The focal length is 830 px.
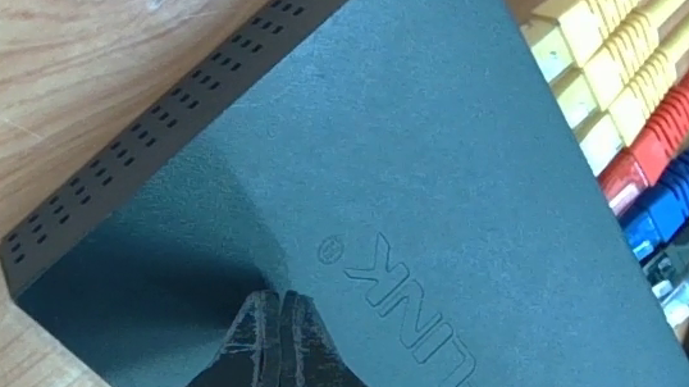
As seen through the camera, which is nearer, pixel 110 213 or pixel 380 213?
pixel 110 213

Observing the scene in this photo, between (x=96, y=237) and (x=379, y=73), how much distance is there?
0.186ft

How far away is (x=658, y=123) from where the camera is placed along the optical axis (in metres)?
0.203

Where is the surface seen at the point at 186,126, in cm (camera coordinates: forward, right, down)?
(14.0, -2.7, -1.1)

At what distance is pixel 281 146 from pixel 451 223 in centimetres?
4.2

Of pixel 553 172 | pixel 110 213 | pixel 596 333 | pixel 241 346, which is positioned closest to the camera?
pixel 241 346

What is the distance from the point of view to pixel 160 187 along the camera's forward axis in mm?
135

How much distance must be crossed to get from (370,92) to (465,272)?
4.6 centimetres

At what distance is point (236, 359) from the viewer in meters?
0.108

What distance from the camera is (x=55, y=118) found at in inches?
5.82

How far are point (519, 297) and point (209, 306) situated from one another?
0.071m

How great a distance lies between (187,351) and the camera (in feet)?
0.483

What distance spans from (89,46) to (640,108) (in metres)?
0.125

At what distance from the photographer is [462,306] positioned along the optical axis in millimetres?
175

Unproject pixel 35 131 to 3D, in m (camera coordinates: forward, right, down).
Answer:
(0.147, -0.056, -0.011)

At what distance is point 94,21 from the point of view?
14.6 centimetres

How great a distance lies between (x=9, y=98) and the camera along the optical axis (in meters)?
0.143

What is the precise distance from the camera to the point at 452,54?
15.5 cm

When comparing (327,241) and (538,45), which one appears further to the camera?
(538,45)

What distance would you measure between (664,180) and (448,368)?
0.247 feet

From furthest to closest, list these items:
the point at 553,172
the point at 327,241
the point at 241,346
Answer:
the point at 553,172 → the point at 327,241 → the point at 241,346

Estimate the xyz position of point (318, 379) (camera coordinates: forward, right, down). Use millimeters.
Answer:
(101, -3, 23)

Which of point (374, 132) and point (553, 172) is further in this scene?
point (553, 172)
